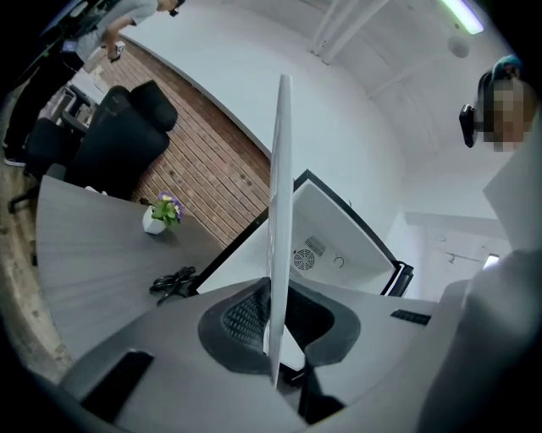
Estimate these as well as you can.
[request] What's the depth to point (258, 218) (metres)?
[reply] Looking through the camera, point (258, 218) is about 0.306 metres away.
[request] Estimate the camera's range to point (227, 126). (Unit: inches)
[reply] The camera is separated from point (227, 126) by 31.6 inches.
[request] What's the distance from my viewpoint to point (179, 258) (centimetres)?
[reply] The estimated depth of point (179, 258) from the camera is 36.5 centimetres.
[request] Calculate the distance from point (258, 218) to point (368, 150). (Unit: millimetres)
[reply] A straight line from point (258, 218) to point (368, 150) would be 1387 millimetres long.
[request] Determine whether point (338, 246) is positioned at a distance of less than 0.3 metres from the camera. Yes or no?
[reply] no
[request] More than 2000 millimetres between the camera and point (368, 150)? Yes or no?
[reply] no
